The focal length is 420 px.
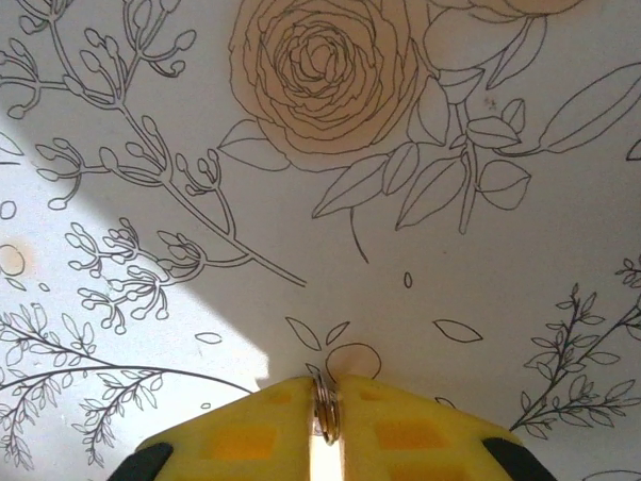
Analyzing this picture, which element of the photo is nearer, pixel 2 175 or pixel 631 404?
pixel 631 404

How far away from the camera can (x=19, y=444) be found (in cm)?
12.7

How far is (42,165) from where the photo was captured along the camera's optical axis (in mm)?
100

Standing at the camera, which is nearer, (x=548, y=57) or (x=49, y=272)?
(x=548, y=57)

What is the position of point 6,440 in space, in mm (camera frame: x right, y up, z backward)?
(-97, -62, -128)

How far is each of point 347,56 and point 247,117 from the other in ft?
0.08

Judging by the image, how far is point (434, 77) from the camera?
7.6cm

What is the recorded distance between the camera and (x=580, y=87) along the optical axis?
0.07m

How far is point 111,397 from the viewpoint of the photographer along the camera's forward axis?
0.11m

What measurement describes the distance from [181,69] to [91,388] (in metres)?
0.09

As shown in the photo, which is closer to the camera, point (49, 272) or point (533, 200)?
point (533, 200)

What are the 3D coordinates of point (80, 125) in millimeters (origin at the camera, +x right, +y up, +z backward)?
(-55, 27, -95)

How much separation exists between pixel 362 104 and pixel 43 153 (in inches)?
3.06

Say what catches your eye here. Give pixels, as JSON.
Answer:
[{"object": "small silvery metal ring", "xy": [325, 409]}]

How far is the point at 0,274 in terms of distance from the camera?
11.2cm

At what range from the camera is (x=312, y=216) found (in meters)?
0.09

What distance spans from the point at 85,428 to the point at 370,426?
0.09m

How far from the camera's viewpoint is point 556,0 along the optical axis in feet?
0.23
